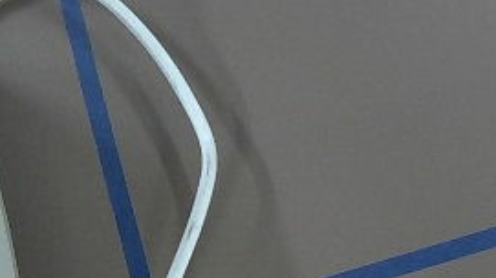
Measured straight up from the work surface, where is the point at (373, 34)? 0.0 centimeters.
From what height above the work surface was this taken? 42.6 centimeters.
